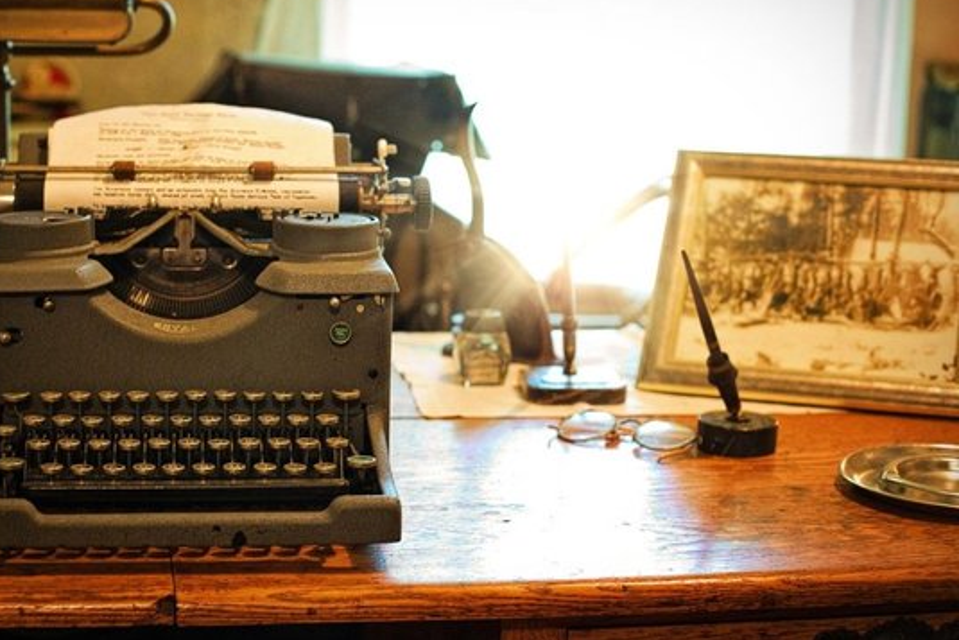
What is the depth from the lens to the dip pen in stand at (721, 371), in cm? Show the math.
Opposite edges: (687, 252), (704, 454)
True span parallel to the image plane: about 22.7 cm
Span in the image = sqrt((704 - 687)^2 + (454 - 252)^2) = 203 px
Focal length: about 1400 px
Distance = focal length * true span / span in the image = 1400 * 22.7 / 203 = 156.6 cm
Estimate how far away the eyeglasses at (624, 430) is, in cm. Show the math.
Opposite edges: (556, 424), (696, 441)
True span parallel to the image plane: about 16.4 cm
Span in the image = sqrt((696 - 556)^2 + (441 - 424)^2) = 141 px
Distance = focal length * true span / span in the image = 1400 * 16.4 / 141 = 162.8 cm
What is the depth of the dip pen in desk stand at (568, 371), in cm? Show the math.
Opposite edges: (570, 256), (570, 404)
True span parallel to the image plane: about 18.9 cm
Span in the image = 404 - 256 = 148 px
Distance = focal length * true span / span in the image = 1400 * 18.9 / 148 = 178.8 cm
